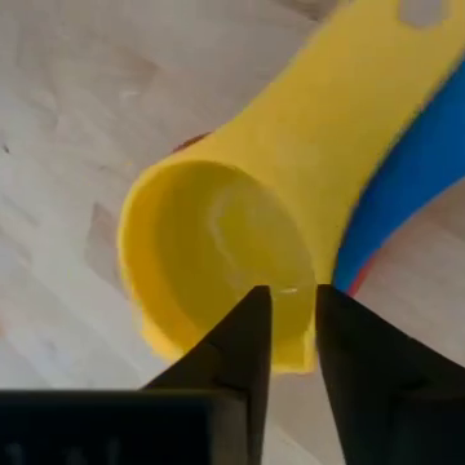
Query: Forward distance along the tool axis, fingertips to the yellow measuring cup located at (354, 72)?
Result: 0.013 m
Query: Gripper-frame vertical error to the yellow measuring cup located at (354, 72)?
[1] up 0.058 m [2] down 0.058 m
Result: 1
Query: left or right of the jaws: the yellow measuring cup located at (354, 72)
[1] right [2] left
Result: 1
